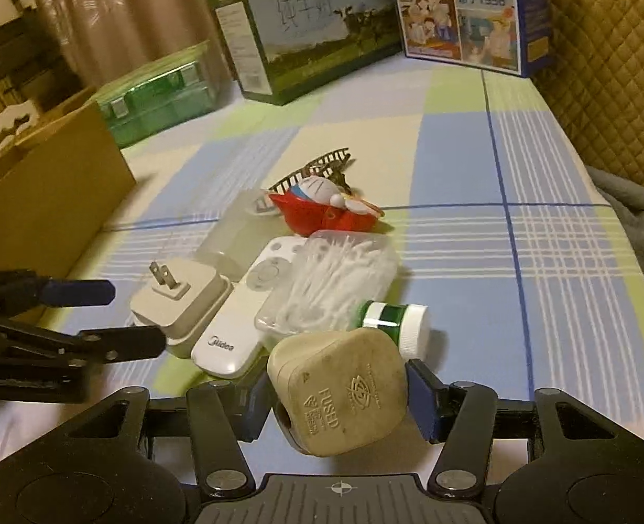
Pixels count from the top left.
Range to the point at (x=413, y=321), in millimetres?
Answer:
That's 186 mm.
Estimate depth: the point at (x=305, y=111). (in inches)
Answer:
Estimated at 19.8 in.
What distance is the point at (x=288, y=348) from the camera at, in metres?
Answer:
The depth is 0.122 m.
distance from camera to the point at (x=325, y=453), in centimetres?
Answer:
11.0 cm, roughly.
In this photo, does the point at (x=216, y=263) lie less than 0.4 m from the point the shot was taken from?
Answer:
yes
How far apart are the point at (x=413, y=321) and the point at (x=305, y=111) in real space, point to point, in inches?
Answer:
Close to 15.6 in.
